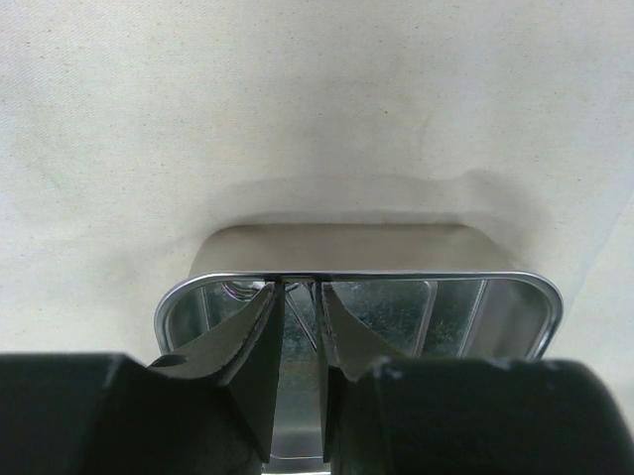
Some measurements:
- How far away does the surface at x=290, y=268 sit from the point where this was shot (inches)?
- I'd estimate 5.3 in.
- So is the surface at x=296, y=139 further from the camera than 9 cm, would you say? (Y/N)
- Y
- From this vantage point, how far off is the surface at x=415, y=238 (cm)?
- The surface at x=415, y=238 sits about 16.3 cm away.
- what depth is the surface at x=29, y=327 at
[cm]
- Roughly 19.8 cm from the viewpoint.
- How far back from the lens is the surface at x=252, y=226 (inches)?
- The depth is 6.8 in.
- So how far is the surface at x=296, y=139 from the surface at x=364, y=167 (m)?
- It comes to 0.031 m.
